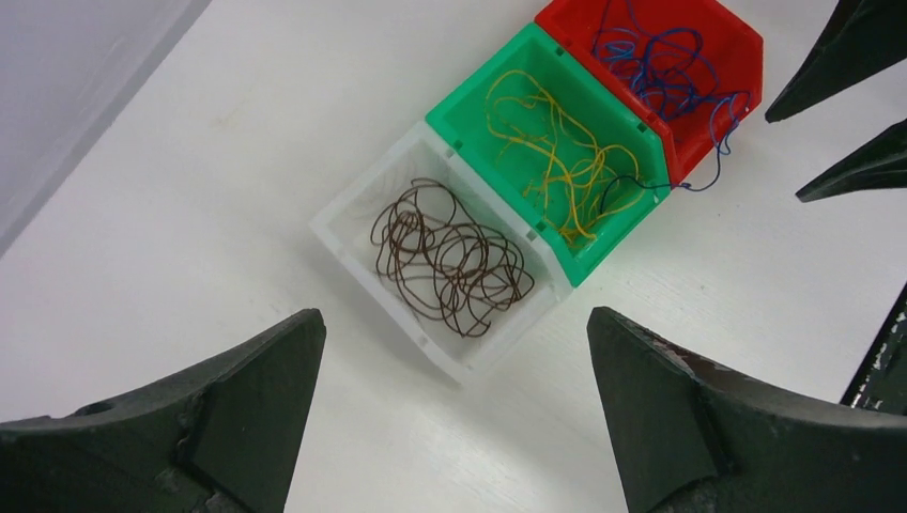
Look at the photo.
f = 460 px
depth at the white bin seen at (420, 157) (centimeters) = 38.6
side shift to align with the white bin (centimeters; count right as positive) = -3.0
